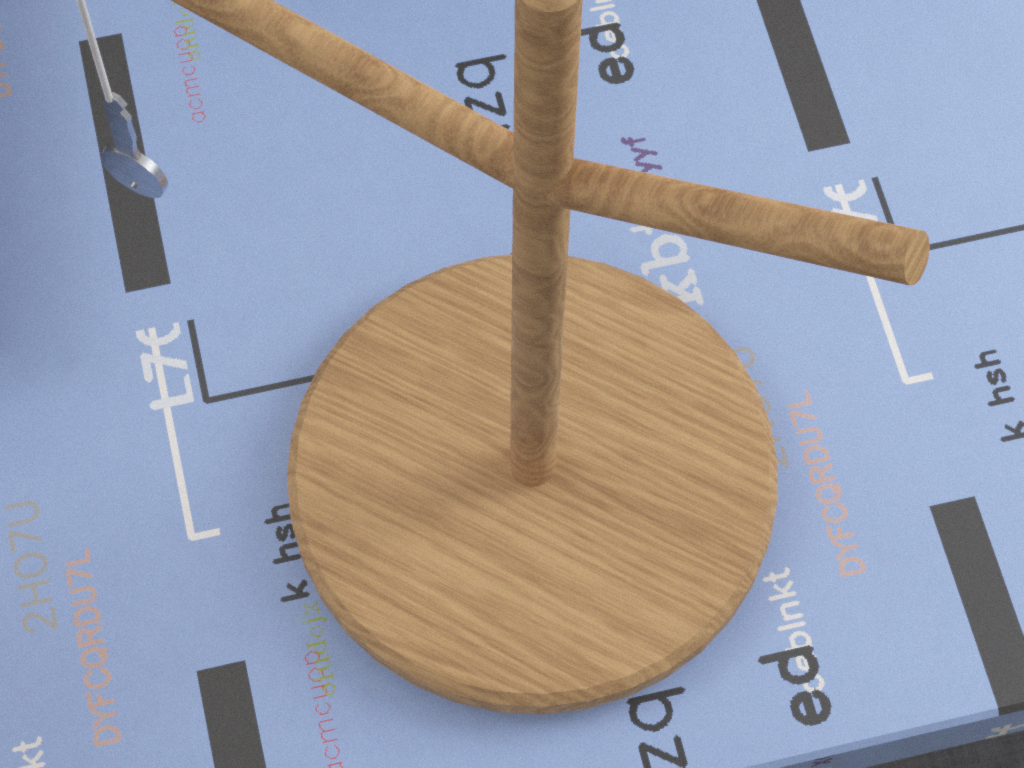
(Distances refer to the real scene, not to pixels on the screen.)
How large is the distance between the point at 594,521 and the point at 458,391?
0.200 feet

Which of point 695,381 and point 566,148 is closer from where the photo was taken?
point 566,148

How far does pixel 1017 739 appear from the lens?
1.510 m

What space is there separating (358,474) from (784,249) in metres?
0.233

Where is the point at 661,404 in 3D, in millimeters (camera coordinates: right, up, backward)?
(47, -6, -705)

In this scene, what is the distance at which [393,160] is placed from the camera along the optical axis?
0.758 m

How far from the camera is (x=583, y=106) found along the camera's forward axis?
0.767 meters

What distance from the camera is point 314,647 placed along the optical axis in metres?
0.685

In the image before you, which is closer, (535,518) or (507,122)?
(535,518)

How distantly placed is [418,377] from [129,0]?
18.5 centimetres

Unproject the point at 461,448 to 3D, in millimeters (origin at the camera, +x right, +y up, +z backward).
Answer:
(-16, -20, -698)

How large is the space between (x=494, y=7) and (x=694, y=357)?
157mm

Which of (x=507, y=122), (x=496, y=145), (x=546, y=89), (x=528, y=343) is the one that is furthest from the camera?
(x=507, y=122)

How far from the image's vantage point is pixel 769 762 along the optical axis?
0.671m

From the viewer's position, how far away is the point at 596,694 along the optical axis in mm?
667

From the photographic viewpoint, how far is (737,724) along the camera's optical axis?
0.675m

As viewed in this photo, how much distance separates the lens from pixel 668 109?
0.767 m
